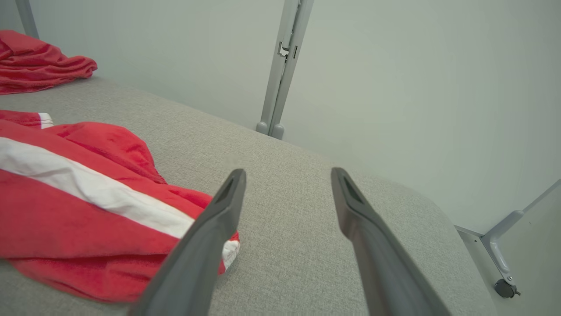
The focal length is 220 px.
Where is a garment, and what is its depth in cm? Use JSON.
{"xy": [96, 218], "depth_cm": 15.5}
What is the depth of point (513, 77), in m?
0.524
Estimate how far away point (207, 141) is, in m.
0.350
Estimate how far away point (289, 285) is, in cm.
20.1
